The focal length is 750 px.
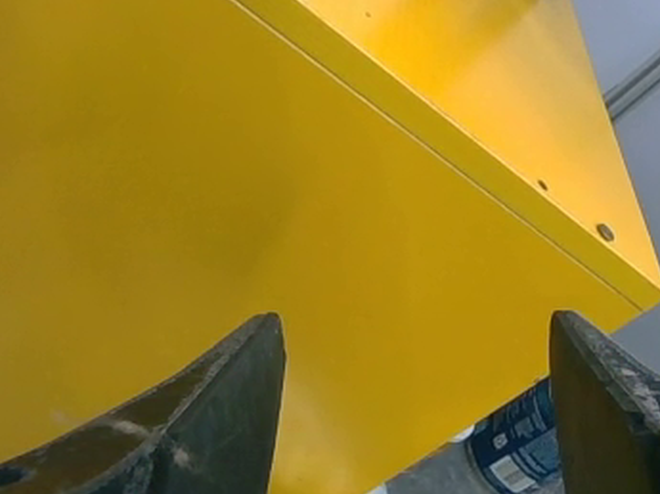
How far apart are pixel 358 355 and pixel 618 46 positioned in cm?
76.6

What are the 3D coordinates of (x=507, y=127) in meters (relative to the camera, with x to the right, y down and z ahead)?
(0.063, -0.042, 0.259)

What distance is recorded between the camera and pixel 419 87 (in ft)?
0.754

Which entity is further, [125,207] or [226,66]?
[125,207]

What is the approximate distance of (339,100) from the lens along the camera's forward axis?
0.755ft

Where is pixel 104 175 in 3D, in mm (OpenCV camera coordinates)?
(-74, -24, 259)

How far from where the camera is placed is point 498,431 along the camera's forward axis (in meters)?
0.680

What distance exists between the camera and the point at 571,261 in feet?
0.851

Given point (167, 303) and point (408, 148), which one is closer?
point (408, 148)

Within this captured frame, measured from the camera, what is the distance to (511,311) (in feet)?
0.911

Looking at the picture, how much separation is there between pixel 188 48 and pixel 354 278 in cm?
10.1

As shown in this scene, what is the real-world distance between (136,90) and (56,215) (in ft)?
0.205

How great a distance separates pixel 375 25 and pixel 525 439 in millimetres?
508

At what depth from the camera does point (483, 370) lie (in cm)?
30.1

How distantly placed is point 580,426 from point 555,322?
0.026m

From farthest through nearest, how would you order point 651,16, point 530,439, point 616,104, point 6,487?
point 616,104
point 651,16
point 530,439
point 6,487

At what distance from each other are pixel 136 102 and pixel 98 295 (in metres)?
0.090

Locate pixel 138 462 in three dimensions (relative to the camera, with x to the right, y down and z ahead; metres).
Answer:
(-0.020, 0.022, 0.081)

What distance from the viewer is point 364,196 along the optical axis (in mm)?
252

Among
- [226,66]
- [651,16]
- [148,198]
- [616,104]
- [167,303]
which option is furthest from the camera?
[616,104]

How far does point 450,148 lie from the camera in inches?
9.30

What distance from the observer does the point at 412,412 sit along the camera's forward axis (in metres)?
0.322

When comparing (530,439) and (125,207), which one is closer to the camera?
(125,207)
